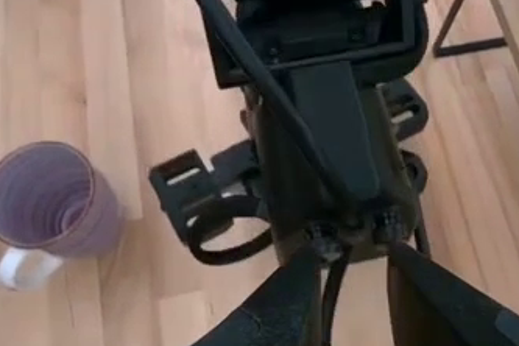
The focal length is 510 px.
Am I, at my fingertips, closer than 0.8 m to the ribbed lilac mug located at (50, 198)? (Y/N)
Y

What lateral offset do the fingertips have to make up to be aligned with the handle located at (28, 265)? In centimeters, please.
23.0 to the left

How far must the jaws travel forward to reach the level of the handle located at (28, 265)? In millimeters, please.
246

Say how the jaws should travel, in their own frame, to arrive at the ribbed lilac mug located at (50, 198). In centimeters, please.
24.3 to the left / 12.1 down / 31.7 forward

